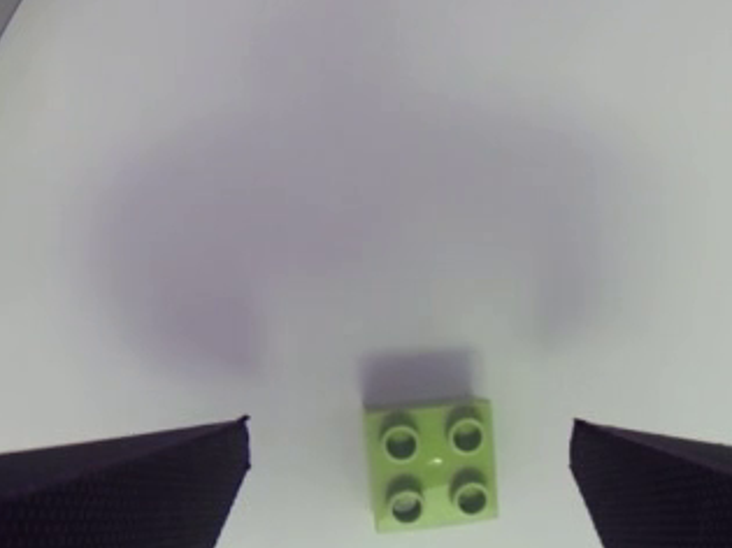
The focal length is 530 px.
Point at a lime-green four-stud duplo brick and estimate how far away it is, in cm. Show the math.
Location: (435, 467)
Endpoints: (370, 468), (492, 454)
Size in pixels = √((492 − 370)² + (468 − 454)²) = 123 px
Physical size ≈ 3.1 cm
Distance from the camera = focal length × physical size / size in pixels = 530 × 3.1 / 123 = 13.4 cm
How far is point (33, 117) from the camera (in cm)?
13.8
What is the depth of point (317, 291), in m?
0.146
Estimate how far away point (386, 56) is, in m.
0.156
